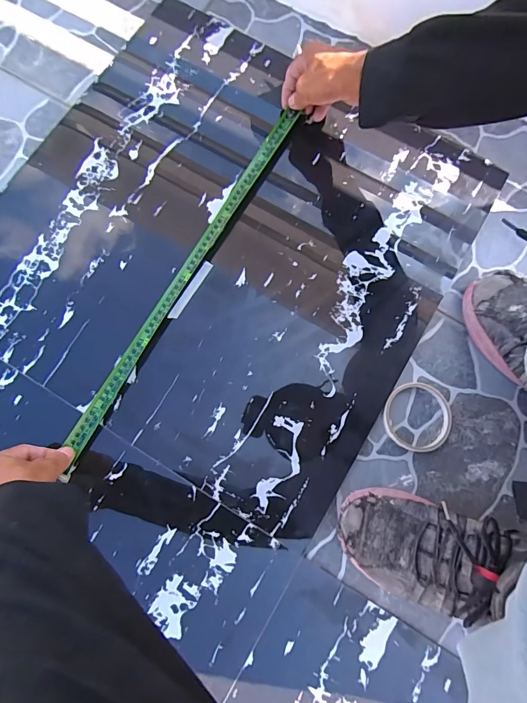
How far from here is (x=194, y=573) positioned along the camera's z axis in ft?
1.443

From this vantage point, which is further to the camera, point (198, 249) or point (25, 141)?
point (25, 141)

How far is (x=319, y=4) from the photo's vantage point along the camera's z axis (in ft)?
1.884

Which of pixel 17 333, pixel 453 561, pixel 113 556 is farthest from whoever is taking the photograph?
pixel 17 333

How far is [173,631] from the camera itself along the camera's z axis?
42.4 cm

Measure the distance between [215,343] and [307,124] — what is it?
1.156 ft

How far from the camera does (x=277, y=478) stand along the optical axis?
462 mm

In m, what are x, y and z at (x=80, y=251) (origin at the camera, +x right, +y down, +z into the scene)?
(-0.248, -0.135, 0.515)

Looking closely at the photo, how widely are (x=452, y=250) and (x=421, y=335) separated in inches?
5.00

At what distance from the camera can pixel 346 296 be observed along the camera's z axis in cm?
50.8

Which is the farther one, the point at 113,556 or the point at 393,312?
the point at 393,312

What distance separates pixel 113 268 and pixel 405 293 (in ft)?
1.288

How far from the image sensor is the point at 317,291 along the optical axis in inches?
20.06

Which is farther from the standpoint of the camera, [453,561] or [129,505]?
[129,505]

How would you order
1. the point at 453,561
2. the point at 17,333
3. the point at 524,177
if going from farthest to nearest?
the point at 524,177
the point at 17,333
the point at 453,561

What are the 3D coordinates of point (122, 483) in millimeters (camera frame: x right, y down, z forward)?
(-168, 158, 455)

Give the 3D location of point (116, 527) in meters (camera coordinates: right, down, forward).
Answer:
(-0.172, 0.205, 0.445)

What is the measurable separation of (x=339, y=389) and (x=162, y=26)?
2.028 feet

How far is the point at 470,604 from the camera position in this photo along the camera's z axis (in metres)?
0.382

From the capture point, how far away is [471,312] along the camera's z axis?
1.647 ft

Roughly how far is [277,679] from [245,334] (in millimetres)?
394

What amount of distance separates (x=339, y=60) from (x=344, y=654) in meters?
0.681

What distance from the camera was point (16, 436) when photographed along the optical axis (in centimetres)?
46.0
